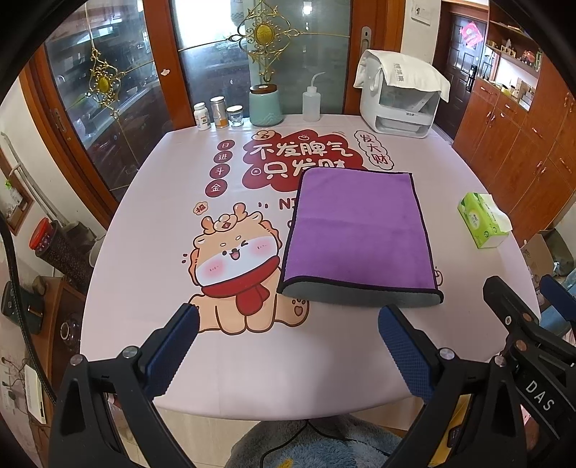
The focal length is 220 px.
**How far into the scene is the pink printed table at pixel (144, 251), counting from the camera?**
41.3cm

**Depth reading at the purple towel at pixel (356, 226)?**
42.7cm

**Report the depth value at point (363, 68).**
55.4cm

**From where this photo was taken, how far away is point (350, 366)?**
28.9cm

**What distance is point (444, 122) from the camera at?**
217.6cm

**Is the camera more than 32cm away from point (426, 187)? Answer yes or no.**
Yes

**Distance of the pink printed table at pixel (144, 251) relative to the purple towel at pixel (356, 226)?**
45.4cm

